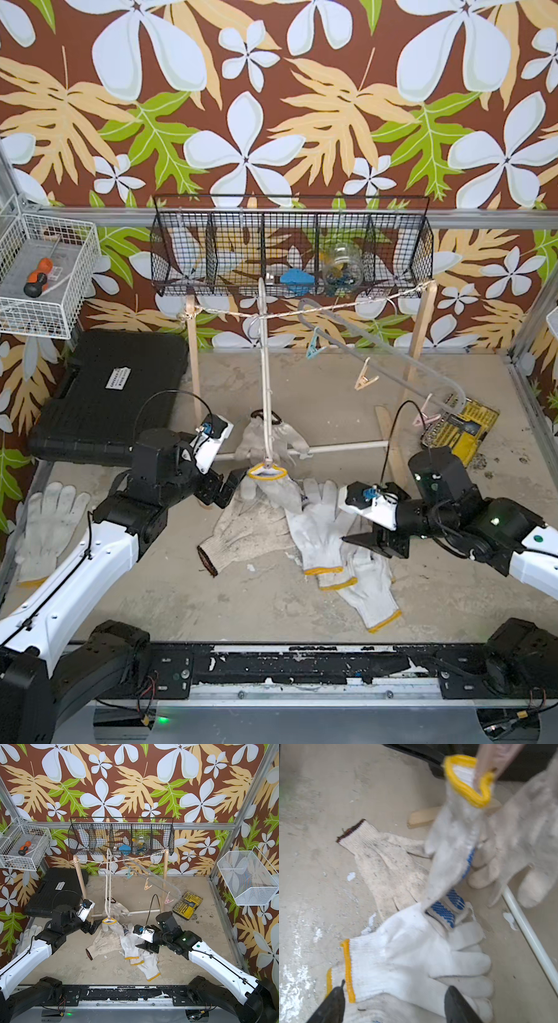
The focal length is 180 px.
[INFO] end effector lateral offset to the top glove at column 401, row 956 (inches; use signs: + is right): 0.4
